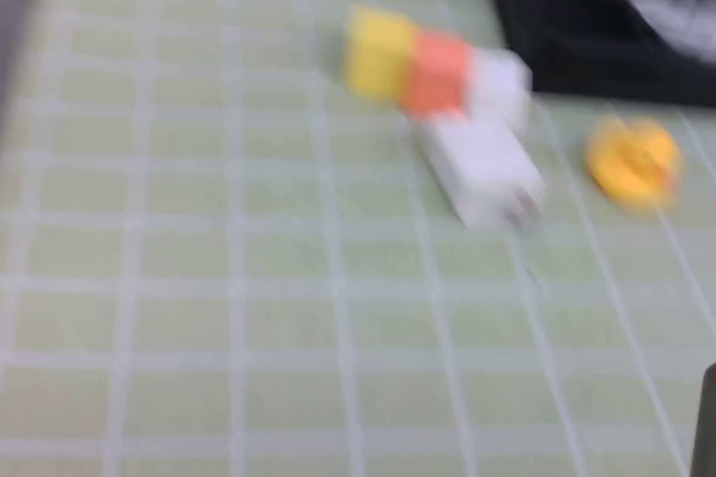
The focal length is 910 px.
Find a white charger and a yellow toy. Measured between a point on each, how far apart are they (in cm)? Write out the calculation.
White charger: pixel (492, 185), depth ~ 47.7 cm
Yellow toy: pixel (635, 159), depth ~ 51.1 cm
Offset across the image ~ 8.3 cm
Depth offset = 51.1 - 47.7 = 3.4 cm
Distance = sqrt(offset across the image**2 + depth offset**2) = sqrt(8.3**2 + 3.4**2) = 9.0 cm
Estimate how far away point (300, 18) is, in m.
0.591
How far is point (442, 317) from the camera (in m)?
0.438
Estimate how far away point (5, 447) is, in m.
0.352
